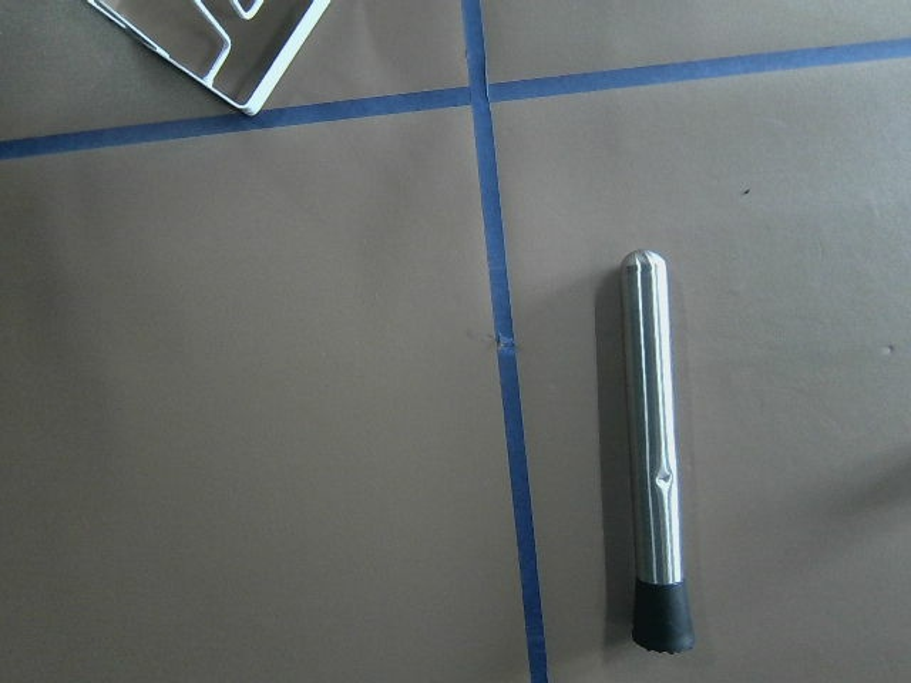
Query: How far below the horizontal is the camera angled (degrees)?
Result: 87
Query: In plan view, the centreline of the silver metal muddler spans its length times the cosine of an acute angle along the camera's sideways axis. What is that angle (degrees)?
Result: 88
